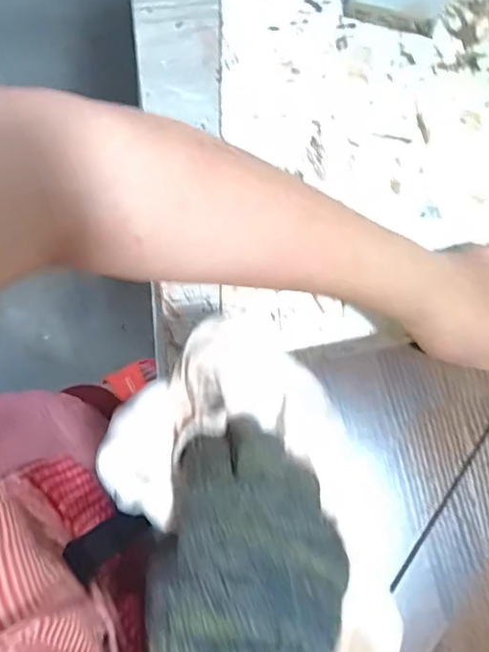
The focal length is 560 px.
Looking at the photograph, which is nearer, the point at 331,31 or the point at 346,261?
the point at 346,261

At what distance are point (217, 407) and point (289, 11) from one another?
32.1 centimetres

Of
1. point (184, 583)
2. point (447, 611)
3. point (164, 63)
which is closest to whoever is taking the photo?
point (184, 583)

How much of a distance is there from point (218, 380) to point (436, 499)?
155 mm

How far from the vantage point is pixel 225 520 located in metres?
0.26

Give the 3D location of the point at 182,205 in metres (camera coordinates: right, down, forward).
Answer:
(-0.025, -0.048, 0.215)

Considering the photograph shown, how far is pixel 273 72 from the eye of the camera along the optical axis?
16.64 inches

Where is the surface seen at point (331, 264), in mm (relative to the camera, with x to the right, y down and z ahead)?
(41, -30, 271)

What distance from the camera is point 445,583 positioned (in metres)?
0.35

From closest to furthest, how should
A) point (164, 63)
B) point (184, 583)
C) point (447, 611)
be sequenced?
point (184, 583) → point (447, 611) → point (164, 63)

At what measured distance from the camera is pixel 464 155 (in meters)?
0.43

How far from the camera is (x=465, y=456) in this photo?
1.186 ft

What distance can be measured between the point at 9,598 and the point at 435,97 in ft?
1.40

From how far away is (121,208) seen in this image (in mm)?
205

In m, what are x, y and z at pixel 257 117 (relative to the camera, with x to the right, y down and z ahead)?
(0.009, -0.159, 0.415)

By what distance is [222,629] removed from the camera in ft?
0.80

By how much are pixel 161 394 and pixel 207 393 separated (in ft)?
0.08

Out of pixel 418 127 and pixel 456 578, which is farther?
pixel 418 127

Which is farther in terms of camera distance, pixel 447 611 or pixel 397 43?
pixel 397 43

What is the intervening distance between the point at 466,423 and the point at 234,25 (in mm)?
336

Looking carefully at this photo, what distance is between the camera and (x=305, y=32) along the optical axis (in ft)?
1.41

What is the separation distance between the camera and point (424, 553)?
13.80 inches

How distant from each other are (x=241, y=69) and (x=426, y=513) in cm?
33.6
